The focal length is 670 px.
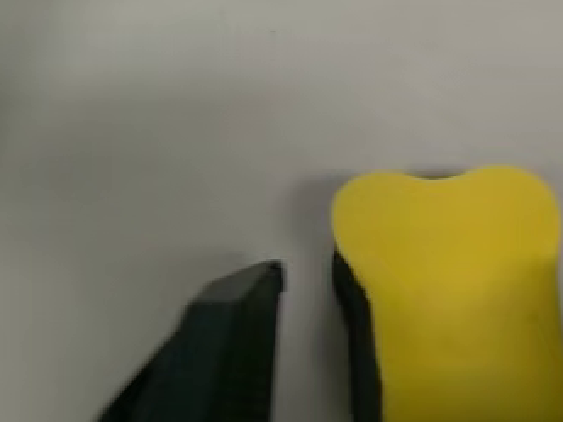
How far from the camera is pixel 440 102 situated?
0.472 ft

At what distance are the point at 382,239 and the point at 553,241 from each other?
0.029 metres

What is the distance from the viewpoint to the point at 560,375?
0.319 feet

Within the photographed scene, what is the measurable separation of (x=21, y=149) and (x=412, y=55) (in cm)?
8.6

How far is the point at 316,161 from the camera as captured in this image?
0.139m

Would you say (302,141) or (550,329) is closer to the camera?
(550,329)

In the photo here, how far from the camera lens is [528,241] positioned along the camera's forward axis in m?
0.109

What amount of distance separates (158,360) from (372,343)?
0.130ft

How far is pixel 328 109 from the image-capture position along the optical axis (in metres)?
0.145

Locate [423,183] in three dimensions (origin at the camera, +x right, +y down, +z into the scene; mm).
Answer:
(25, -5, 116)

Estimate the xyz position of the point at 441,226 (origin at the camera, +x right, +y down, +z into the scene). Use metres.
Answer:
(0.027, 0.003, 0.111)

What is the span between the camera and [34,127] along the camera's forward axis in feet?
0.476

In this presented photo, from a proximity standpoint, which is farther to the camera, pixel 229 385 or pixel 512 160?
pixel 512 160

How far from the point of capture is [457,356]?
0.328ft

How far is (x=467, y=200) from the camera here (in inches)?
4.46

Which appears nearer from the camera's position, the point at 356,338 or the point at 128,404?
the point at 128,404

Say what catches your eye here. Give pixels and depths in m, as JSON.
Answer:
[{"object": "eraser", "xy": [465, 375], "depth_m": 0.098}]

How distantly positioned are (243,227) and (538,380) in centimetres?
6.3
